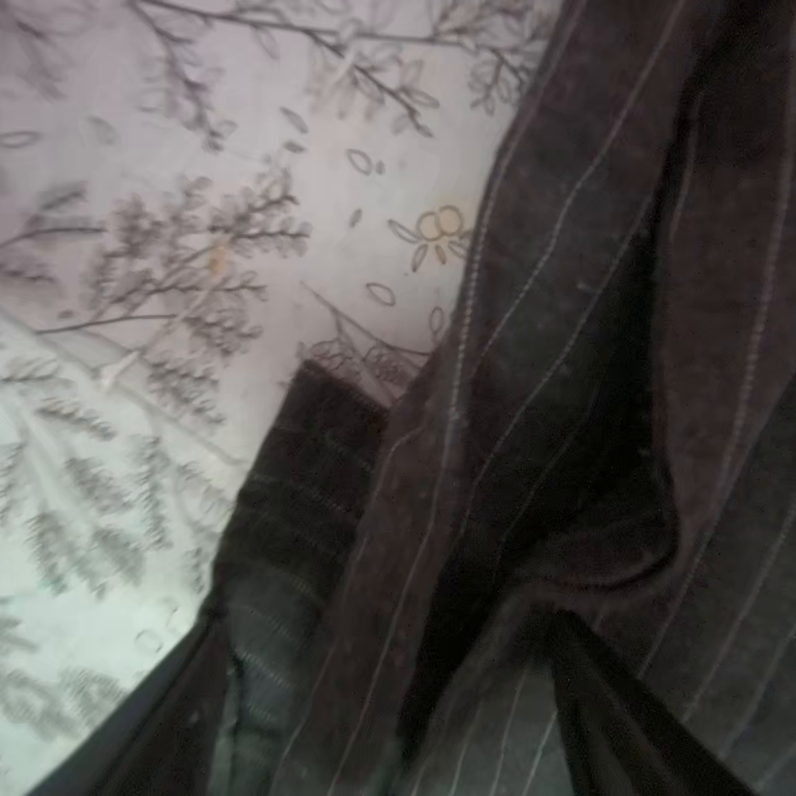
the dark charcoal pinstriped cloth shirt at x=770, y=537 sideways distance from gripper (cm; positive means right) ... 7
